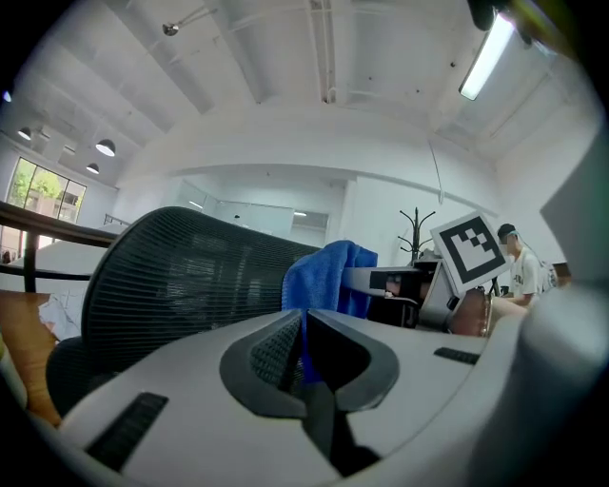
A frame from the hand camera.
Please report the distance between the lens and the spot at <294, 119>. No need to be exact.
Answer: 5 feet
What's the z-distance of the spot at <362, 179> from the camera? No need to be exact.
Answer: 5 feet
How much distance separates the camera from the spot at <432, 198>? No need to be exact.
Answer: 4 feet
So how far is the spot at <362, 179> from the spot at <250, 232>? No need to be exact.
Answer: 5 feet
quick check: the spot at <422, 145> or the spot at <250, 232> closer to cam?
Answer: the spot at <250, 232>
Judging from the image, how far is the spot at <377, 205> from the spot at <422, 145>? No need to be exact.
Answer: 4 feet
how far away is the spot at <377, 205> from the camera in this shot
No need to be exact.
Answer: 5 feet
